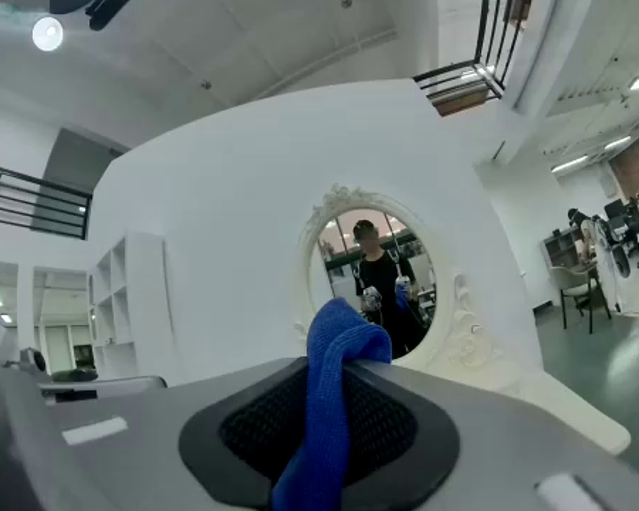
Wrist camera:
From the camera's viewpoint, the closer of the spot at <253, 114> and the spot at <440, 266> is the spot at <440, 266>.
In this image, the depth of the spot at <188, 259> is roughly 1150 millimeters.
A string stretched from the spot at <162, 284> to the spot at <253, 114> would measure 1197 millimeters.
